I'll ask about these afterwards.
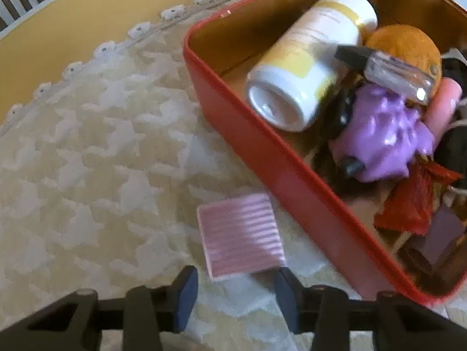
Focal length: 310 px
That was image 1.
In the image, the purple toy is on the right.
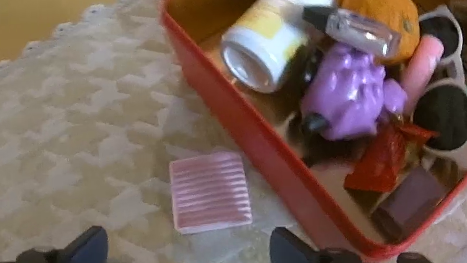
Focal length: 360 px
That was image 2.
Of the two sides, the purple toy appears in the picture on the right.
